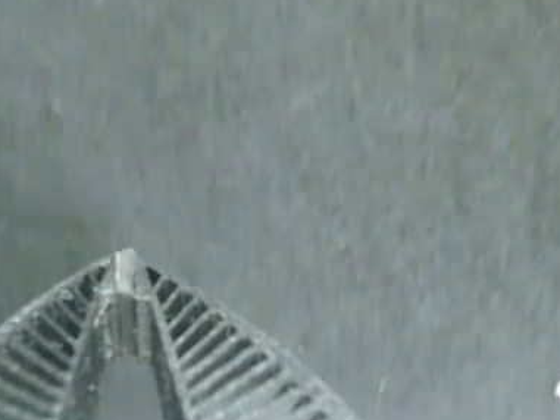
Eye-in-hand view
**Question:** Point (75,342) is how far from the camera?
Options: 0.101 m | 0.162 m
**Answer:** 0.101 m

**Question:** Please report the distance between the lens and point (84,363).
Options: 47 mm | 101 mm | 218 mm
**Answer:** 101 mm

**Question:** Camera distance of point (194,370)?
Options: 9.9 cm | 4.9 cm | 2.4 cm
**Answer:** 9.9 cm

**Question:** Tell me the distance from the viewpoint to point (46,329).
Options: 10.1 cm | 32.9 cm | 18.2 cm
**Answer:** 10.1 cm

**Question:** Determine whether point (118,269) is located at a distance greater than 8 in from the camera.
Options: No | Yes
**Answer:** No

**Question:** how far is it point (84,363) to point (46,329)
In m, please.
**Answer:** 0.008 m

